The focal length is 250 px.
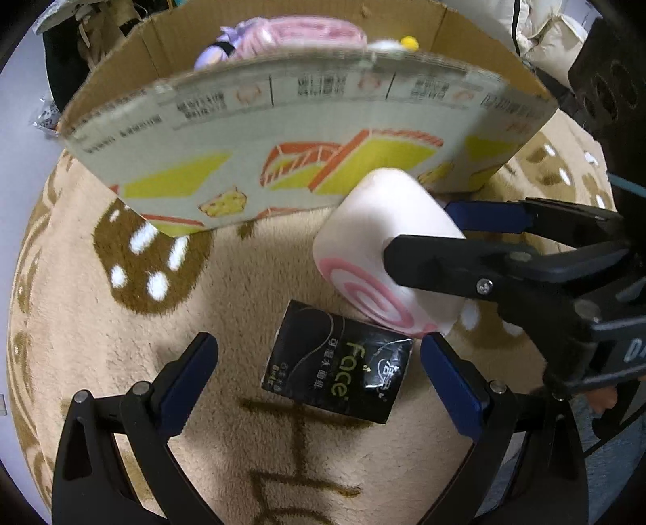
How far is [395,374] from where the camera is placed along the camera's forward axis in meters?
0.103

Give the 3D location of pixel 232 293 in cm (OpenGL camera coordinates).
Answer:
(-5.1, -1.8, -13.9)

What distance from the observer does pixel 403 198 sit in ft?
0.333

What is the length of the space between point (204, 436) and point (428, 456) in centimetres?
14.0

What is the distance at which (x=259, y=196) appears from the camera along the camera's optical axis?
0.411 feet

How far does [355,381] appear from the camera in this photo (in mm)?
103

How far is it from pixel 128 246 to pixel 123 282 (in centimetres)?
2.5

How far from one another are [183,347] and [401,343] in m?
0.121

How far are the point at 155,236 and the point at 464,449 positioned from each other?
261 mm

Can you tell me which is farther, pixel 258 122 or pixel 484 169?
pixel 484 169

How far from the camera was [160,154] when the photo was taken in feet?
0.241

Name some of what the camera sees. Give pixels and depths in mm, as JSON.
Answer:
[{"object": "white swiss-roll cushion", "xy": [387, 242], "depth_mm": 96}, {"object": "round beige rug", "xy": [121, 322], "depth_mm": 124}, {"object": "cardboard box", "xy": [282, 161], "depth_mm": 102}, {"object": "black tissue pack", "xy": [339, 367], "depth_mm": 105}]

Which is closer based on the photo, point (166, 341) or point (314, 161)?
point (314, 161)

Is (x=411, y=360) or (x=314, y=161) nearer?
(x=314, y=161)

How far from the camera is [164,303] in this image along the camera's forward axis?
0.134m

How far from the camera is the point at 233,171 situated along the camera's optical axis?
100mm

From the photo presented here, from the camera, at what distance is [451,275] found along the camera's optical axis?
0.070m

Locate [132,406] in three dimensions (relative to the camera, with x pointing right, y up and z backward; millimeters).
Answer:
(-59, -45, -52)
